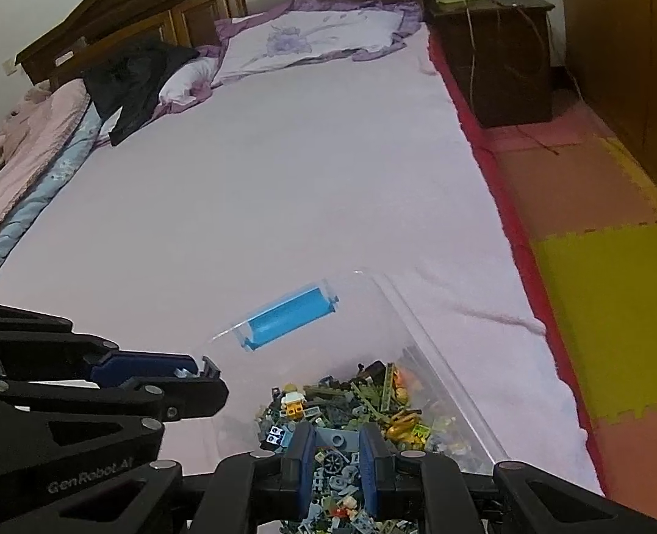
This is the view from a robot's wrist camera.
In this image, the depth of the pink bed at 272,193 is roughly 0.85 metres.
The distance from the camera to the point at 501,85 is 1.56 metres.
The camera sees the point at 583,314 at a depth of 1.00 metres.
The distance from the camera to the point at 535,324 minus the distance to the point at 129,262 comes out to -0.34 metres.
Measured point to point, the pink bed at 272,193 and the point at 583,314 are 0.79 metres apart.
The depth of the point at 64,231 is 1.09 metres.
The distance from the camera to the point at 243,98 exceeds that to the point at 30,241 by 0.21 metres.
